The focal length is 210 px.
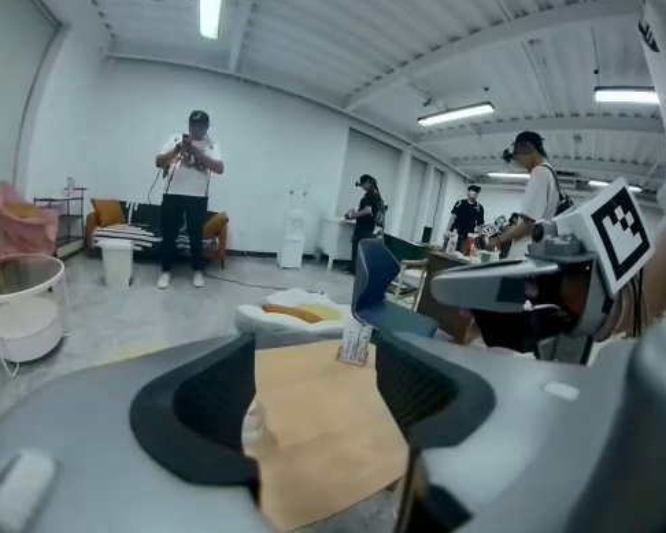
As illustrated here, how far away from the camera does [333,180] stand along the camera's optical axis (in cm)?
344.6

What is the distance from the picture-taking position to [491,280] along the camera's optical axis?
136 mm

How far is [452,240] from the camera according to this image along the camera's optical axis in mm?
1610

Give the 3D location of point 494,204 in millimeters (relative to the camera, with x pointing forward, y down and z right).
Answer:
(4551, -1496, 4292)

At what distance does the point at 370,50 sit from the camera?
1.57 meters

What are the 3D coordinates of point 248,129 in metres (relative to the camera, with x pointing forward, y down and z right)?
(2.473, -1.981, -1.238)

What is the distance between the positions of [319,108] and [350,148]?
2.992 feet

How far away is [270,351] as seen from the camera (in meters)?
0.66

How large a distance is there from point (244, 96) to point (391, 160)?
312.4cm

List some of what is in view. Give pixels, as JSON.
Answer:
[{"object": "jar", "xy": [255, 426]}]

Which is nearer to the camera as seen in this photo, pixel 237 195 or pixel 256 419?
pixel 256 419

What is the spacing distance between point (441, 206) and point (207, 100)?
18.383 feet

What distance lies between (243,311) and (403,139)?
4315 mm

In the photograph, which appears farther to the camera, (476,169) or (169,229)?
(476,169)

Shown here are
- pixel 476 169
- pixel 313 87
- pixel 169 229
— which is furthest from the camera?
pixel 476 169

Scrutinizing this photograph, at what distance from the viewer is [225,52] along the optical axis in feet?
5.48

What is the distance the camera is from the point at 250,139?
8.324 feet

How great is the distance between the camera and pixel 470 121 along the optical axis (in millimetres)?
2649
